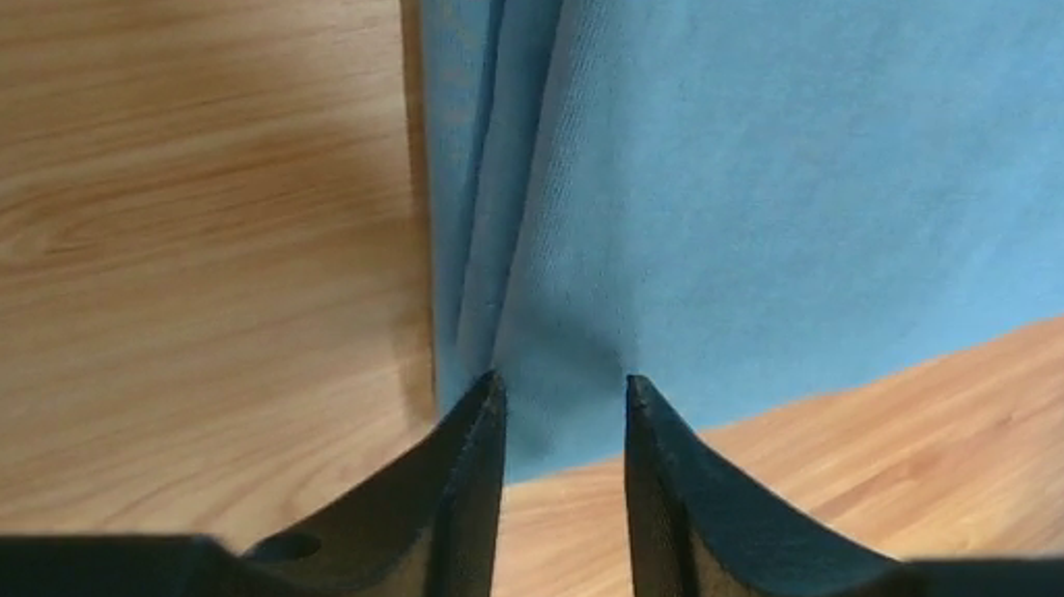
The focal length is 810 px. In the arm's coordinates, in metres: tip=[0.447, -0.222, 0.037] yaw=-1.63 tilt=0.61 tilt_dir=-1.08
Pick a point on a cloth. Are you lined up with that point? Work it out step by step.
Cloth: at (826, 81)
Going straight down, the gripper lands at: (543, 378)
Offset right in the image ≈ 0.062 m
Offset up in the image ≈ 0.048 m
Image right, in the arm's axes = (cos(yaw), sin(yaw)) = (cos(-1.63), sin(-1.63)) = (-0.059, -0.998)
Image up, in the arm's axes = (-sin(yaw), cos(yaw)) = (0.998, -0.059)
Move = offset right · image right + offset up · image up = 0.062 · (-0.059, -0.998) + 0.048 · (0.998, -0.059) = (0.044, -0.065) m
Goal = tip + move = (0.447, -0.222) + (0.044, -0.065) = (0.491, -0.287) m
Length of the move = √(0.044² + (-0.065)²) = 0.078 m
Lined up (within 0.02 m)? 0.078 ≥ 0.02, so no
